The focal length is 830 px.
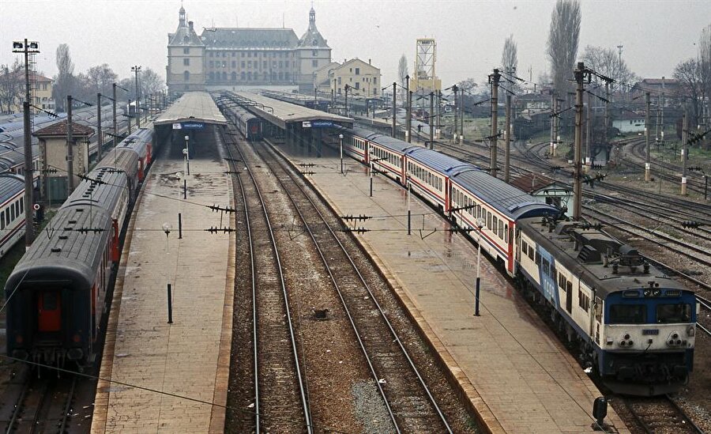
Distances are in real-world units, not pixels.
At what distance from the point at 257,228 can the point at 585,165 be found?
28.2 meters

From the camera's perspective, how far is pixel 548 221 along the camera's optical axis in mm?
22797

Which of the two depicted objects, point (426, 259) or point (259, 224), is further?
point (259, 224)

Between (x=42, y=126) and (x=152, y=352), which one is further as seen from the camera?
(x=42, y=126)

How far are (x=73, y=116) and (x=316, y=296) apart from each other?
57162 mm

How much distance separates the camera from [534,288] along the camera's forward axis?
23.0m

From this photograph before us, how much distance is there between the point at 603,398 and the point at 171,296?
11940 millimetres

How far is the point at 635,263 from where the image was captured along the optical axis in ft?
57.9

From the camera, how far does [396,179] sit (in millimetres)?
51375

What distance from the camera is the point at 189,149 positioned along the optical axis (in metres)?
68.2

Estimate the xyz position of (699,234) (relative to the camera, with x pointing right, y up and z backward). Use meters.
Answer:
(14.43, -0.73, -34.62)

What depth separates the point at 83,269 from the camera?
17.9 meters

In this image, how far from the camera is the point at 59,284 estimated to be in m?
17.2

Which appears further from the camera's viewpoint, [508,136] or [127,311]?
[508,136]

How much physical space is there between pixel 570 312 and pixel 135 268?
15.2 m

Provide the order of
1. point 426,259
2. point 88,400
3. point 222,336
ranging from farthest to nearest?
point 426,259 → point 222,336 → point 88,400

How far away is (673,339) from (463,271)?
37.7 feet

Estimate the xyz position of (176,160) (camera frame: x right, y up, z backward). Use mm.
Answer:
(-14145, 4496, -65250)

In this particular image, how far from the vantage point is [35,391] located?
56.8ft

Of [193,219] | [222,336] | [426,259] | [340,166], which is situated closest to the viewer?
[222,336]

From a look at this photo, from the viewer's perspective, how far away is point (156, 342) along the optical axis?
65.8 ft

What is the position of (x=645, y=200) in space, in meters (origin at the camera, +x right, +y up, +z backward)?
(15.99, 0.92, -45.59)

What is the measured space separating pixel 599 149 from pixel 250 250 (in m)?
39.7
